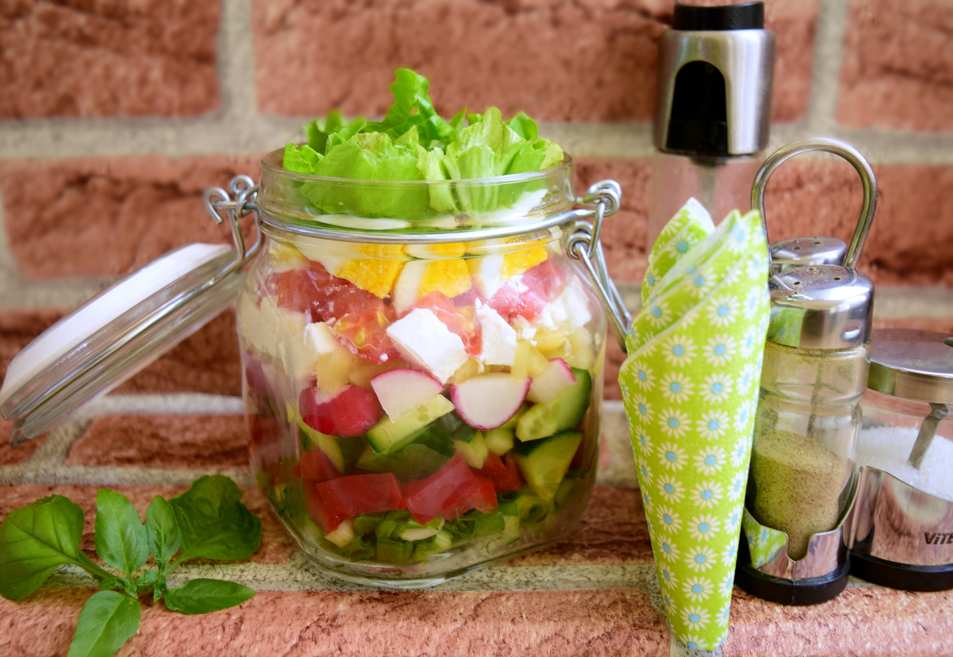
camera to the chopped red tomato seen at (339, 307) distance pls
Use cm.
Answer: ~41 centimetres.
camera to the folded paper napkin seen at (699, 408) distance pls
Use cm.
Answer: ~38 centimetres.
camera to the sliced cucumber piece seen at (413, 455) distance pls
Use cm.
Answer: ~41 centimetres.
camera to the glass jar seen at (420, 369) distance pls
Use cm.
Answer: ~40 centimetres.
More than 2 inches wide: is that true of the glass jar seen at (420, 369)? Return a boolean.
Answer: True
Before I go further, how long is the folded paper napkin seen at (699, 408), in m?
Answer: ~0.14 metres.
